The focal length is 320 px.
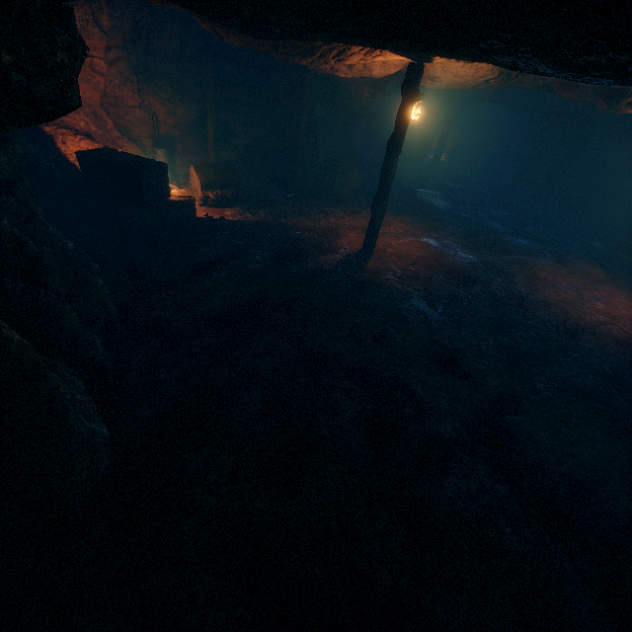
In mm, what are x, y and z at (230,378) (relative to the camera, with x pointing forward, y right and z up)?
(5215, -1410, -1035)

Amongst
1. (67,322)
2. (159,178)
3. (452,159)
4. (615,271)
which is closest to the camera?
(67,322)

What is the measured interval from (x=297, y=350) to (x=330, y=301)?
169cm

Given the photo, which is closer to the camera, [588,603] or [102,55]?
[588,603]

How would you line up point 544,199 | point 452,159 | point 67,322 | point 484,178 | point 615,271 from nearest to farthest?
1. point 67,322
2. point 615,271
3. point 544,199
4. point 484,178
5. point 452,159

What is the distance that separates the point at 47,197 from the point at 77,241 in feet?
5.67

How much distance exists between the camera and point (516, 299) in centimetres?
897

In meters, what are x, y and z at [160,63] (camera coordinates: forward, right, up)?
(11.17, -5.50, 8.92)

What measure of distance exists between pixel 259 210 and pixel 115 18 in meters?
6.13

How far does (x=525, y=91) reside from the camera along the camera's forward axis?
46.5 feet

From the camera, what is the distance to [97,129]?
34.1 feet

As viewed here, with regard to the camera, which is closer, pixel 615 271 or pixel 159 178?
pixel 159 178

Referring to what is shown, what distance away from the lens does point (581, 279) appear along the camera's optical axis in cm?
1071

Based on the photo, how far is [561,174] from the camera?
15406 millimetres

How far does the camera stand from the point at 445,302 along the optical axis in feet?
26.6

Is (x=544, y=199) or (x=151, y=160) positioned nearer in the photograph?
(x=151, y=160)

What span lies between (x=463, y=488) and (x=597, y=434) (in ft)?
10.2

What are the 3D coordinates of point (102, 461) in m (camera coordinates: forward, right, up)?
(3.59, -2.43, -1.66)

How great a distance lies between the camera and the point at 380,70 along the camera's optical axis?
32.9 feet

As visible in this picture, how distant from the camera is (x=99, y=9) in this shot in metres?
7.99

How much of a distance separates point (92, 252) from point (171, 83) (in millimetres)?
8007

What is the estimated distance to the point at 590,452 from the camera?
5035 mm

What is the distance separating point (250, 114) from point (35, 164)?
8.96 metres
